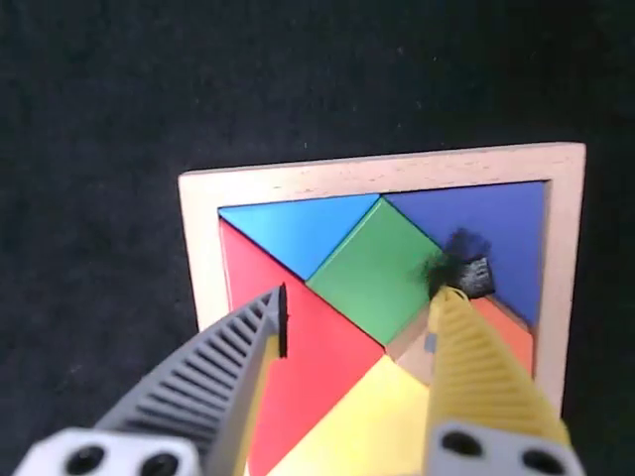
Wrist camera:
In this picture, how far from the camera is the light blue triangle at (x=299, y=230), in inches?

5.2

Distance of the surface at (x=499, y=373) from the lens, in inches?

3.6

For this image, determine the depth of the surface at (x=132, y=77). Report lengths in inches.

4.9

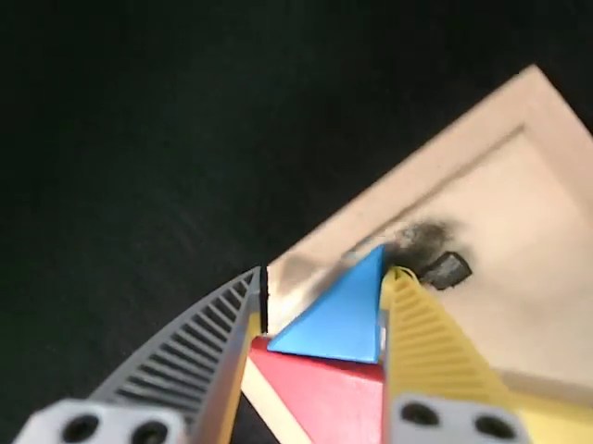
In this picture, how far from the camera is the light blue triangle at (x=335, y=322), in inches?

4.5

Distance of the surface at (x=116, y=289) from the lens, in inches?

5.5

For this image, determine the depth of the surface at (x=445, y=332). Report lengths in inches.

3.8

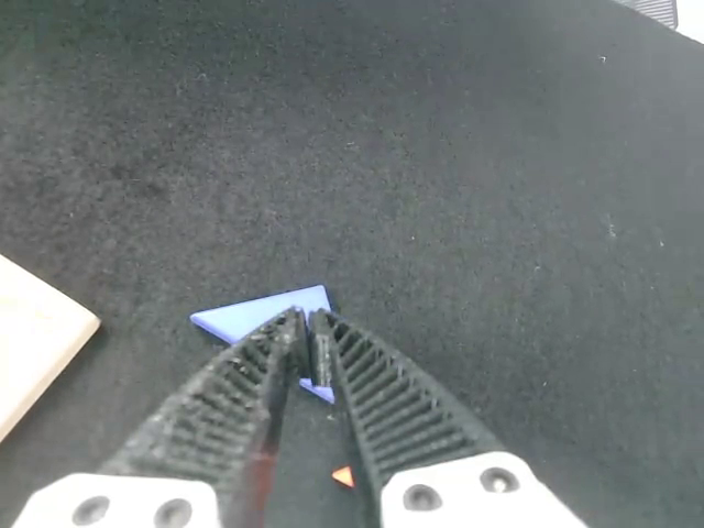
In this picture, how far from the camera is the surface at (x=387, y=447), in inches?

3.5

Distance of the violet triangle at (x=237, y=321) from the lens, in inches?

6.8

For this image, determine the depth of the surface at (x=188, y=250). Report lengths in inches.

7.4

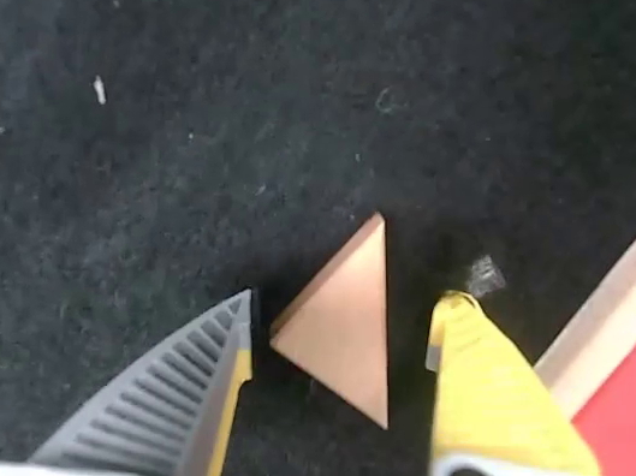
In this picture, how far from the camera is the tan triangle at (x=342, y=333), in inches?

4.7

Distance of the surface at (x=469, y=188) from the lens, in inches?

4.5

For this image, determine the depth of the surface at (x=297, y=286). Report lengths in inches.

4.6

